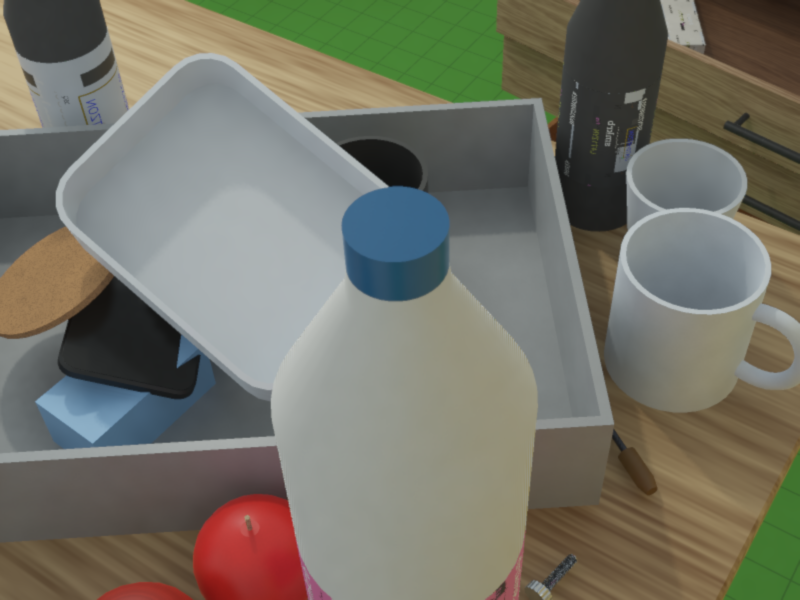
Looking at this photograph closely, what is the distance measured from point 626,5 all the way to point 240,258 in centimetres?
26.0

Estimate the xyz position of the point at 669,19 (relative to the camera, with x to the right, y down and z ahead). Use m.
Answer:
(0.352, -0.366, 1.433)

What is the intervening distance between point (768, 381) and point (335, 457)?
36.3 centimetres

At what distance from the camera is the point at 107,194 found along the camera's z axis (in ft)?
2.022

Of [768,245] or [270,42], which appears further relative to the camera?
[270,42]

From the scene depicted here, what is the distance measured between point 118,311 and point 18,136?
0.531 feet

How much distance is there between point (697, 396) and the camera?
0.626 meters

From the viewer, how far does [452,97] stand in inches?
76.37

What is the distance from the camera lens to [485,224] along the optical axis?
0.742 metres

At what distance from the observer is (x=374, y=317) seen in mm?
312

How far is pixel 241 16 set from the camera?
2130 mm

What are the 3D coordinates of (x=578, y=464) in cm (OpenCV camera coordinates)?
(9.2, 8.5, 56.7)

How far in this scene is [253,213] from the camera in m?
0.616

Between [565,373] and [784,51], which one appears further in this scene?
[784,51]

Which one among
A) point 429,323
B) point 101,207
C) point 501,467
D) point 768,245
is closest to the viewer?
point 429,323

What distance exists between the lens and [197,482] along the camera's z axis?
0.561 meters

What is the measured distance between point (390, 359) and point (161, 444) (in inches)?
10.25
